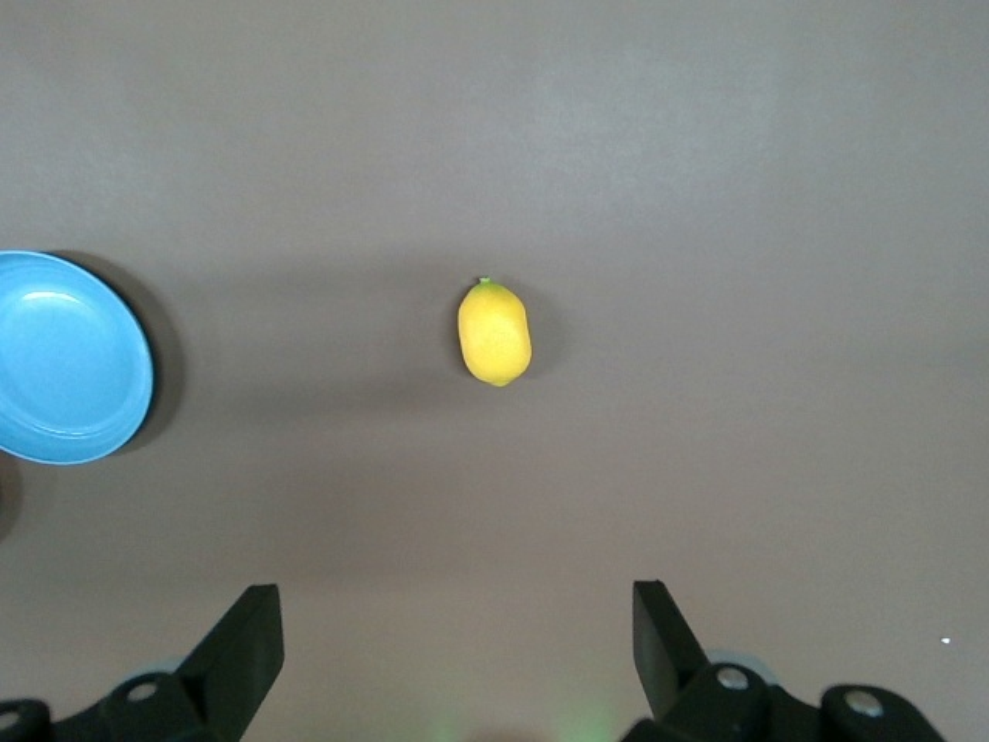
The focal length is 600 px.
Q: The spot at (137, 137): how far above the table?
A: 0 millimeters
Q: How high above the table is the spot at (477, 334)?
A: 50 millimeters
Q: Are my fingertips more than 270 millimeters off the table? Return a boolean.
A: True
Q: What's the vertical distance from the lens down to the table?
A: 525 millimeters
